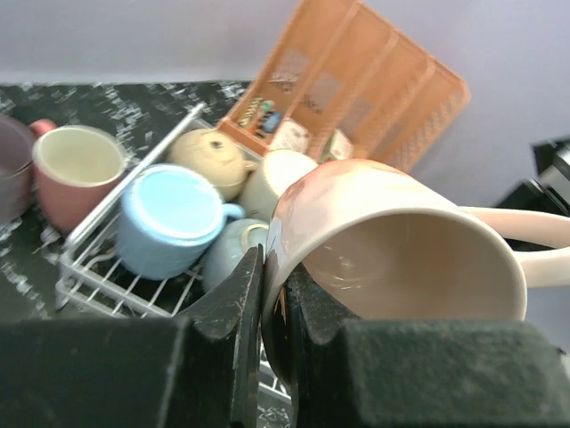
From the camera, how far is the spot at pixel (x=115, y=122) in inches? 21.2
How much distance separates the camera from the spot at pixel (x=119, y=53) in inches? 22.6
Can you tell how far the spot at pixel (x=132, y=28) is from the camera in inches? 21.9
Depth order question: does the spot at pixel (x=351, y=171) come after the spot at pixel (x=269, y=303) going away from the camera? Yep
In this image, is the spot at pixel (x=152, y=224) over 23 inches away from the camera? Nope
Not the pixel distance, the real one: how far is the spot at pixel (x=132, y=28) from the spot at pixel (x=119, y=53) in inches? 1.8
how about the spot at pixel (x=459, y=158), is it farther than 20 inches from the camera Yep
